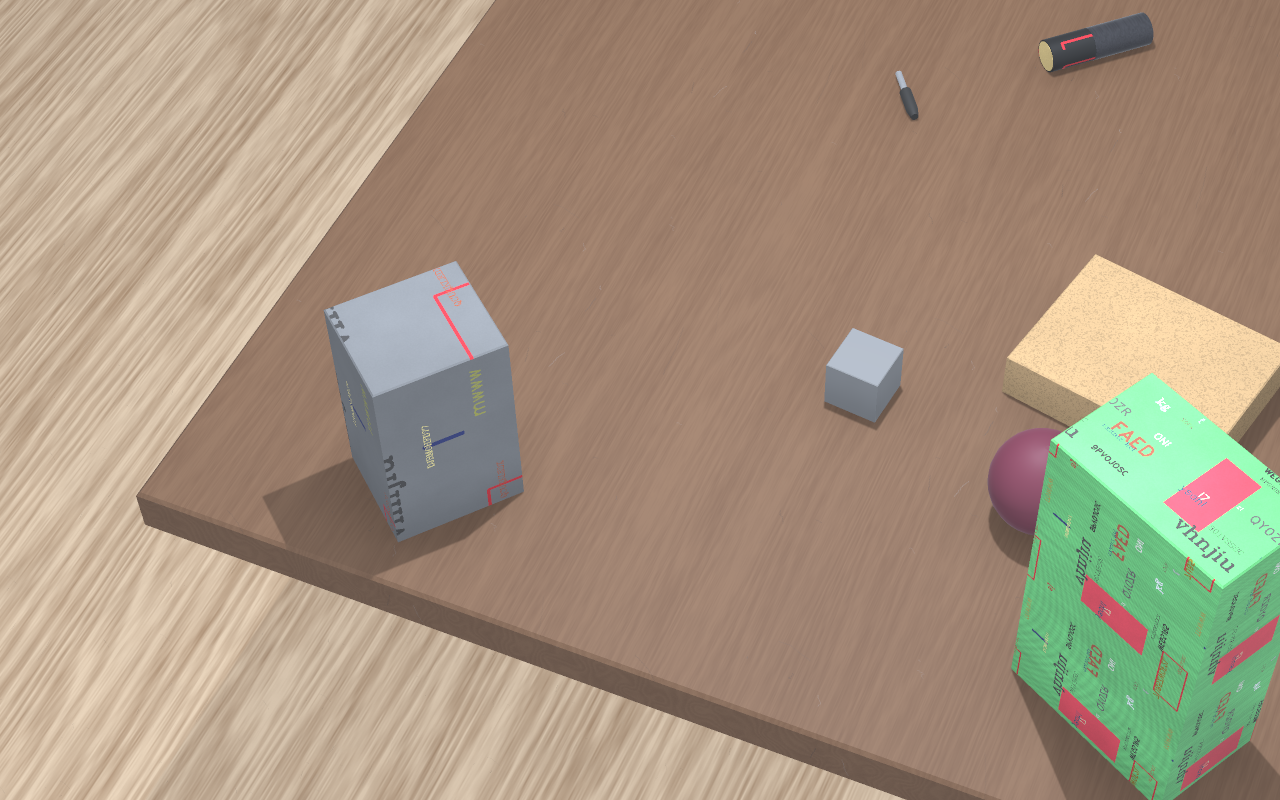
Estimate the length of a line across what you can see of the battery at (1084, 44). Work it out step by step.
True size: about 7.4 cm
Endpoints: (1040, 57), (1151, 26)
Size in the image = sqrt((1151 - 1040)^2 + (57 - 26)^2) = 115 px
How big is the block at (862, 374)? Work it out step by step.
True size: about 4.3 cm
Endpoints: (848, 410), (878, 338)
Size in the image = sqrt((878 - 848)^2 + (410 - 338)^2) = 78 px
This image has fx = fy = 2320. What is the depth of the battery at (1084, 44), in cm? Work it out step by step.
Depth = focal length * true size / size in the image = 2320 * 7.4 / 115 = 149.3 cm
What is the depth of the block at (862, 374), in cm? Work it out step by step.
Depth = focal length * true size / size in the image = 2320 * 4.3 / 78 = 127.9 cm
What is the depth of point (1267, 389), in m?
1.26
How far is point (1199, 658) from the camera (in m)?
1.02
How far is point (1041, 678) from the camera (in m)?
1.15
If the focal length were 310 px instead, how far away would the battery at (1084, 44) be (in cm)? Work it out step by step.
Depth = focal length * true size / size in the image = 310 * 7.4 / 115 = 19.9 cm
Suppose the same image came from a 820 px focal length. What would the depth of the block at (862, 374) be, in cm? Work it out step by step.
Depth = focal length * true size / size in the image = 820 * 4.3 / 78 = 45.2 cm
